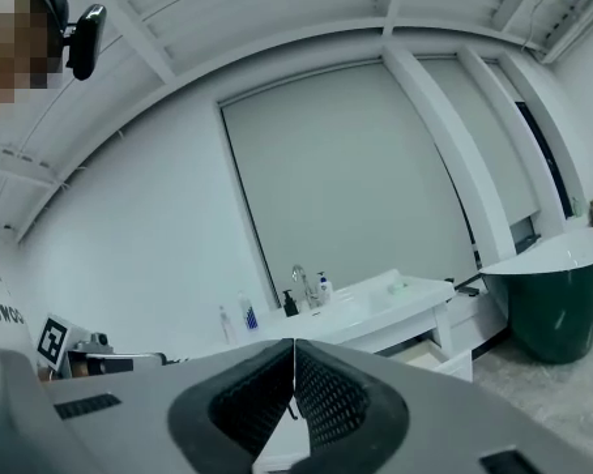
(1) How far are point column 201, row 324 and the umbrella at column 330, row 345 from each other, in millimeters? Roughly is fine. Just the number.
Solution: Not in this picture
